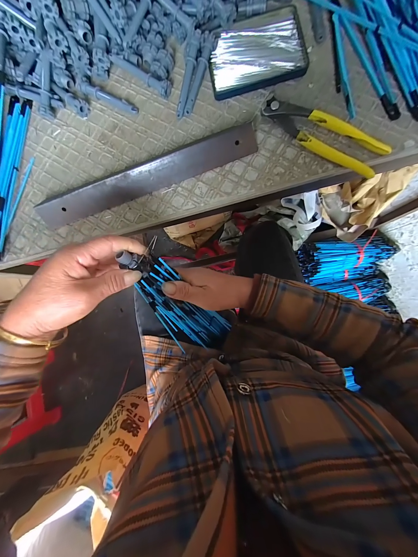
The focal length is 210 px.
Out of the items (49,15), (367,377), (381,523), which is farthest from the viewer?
(49,15)

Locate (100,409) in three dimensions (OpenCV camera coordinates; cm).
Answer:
(-55.0, 66.6, 108.7)

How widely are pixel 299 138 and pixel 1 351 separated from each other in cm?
39.1

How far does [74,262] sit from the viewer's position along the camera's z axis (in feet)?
0.640

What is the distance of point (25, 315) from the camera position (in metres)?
0.183

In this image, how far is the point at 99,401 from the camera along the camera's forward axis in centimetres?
109.6

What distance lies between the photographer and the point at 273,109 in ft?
0.920

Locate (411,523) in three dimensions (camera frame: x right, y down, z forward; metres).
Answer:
(0.106, 0.128, 0.112)

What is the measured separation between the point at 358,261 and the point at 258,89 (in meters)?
0.748

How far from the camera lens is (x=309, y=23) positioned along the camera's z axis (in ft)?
0.956

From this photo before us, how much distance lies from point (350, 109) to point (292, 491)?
15.85 inches

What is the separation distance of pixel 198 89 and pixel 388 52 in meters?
0.246

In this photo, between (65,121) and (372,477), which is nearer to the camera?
(372,477)

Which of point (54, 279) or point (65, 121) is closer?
point (54, 279)

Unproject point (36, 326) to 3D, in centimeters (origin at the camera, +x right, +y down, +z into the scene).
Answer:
(-15.2, 4.3, 19.0)

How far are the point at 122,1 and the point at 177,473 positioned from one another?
0.526 m

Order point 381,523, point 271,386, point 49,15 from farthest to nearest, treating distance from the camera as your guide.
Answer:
1. point 49,15
2. point 271,386
3. point 381,523

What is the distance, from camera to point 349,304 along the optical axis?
0.255m

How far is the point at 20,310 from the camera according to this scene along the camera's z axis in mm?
182

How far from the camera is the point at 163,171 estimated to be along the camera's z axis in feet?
0.954

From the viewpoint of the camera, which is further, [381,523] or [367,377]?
[367,377]

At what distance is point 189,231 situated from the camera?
39.29 inches

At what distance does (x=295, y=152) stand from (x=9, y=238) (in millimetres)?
436
